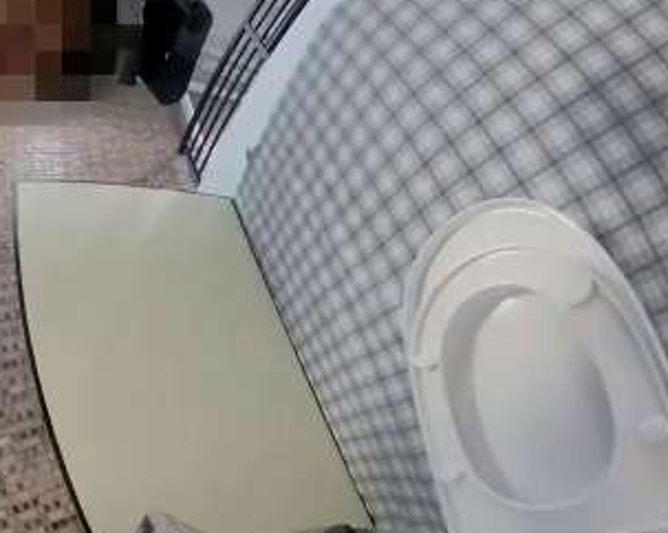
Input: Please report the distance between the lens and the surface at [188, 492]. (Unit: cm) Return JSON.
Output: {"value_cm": 73.2}
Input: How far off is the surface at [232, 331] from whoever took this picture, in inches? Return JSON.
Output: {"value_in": 44.9}
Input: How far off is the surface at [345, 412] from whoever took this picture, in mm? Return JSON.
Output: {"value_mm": 1082}
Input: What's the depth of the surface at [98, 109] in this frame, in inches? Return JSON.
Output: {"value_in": 140.9}
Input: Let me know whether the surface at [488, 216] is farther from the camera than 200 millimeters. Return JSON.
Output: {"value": true}
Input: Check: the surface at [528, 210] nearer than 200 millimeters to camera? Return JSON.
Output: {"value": false}
